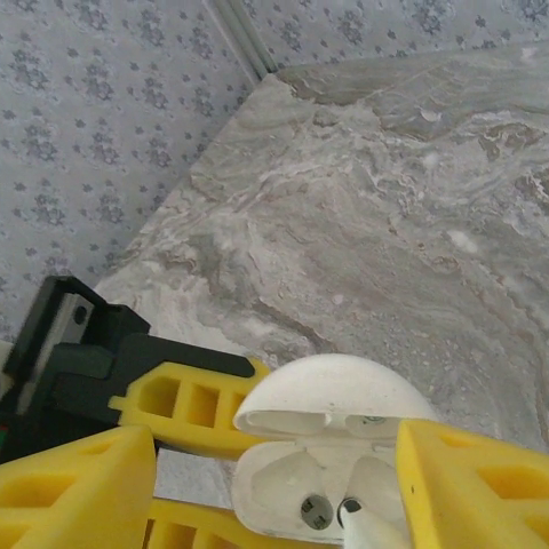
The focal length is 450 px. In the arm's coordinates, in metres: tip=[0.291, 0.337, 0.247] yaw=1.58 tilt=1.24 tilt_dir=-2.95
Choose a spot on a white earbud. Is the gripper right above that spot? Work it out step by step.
White earbud: at (364, 526)
Where the gripper would land: (307, 467)
Gap right in the image: about 0.012 m
Gap up in the image: about -0.014 m
Image right, in the arm's axes = (cos(yaw), sin(yaw)) = (cos(1.58), sin(1.58)) = (-0.009, 1.000)
Image up, in the arm's axes = (-sin(yaw), cos(yaw)) = (-1.000, -0.009)
Move = gap right * image right + gap up * image up = 0.012 * (-0.009, 1.000) + (-0.014) * (-1.000, -0.009) = (0.014, 0.012) m
Goal = tip + move = (0.291, 0.337) + (0.014, 0.012) = (0.305, 0.349) m
Distance to move = sqrt(0.014^2 + 0.012^2) = 0.018 m
Lined up (within 0.02 m)? 0.018 < 0.02, so yes
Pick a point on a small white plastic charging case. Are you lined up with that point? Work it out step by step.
Small white plastic charging case: at (292, 480)
Where the gripper would land: (307, 467)
Gap right in the image: about -0.004 m
Gap up in the image: about -0.002 m
Image right, in the arm's axes = (cos(yaw), sin(yaw)) = (cos(1.58), sin(1.58)) = (-0.009, 1.000)
Image up, in the arm's axes = (-sin(yaw), cos(yaw)) = (-1.000, -0.009)
Move = gap right * image right + gap up * image up = -0.004 * (-0.009, 1.000) + (-0.002) * (-1.000, -0.009) = (0.002, -0.004) m
Goal = tip + move = (0.291, 0.337) + (0.002, -0.004) = (0.293, 0.333) m
Distance to move = sqrt(0.002^2 + (-0.004)^2) = 0.004 m
Lined up (within 0.02 m)? 0.004 < 0.02, so yes
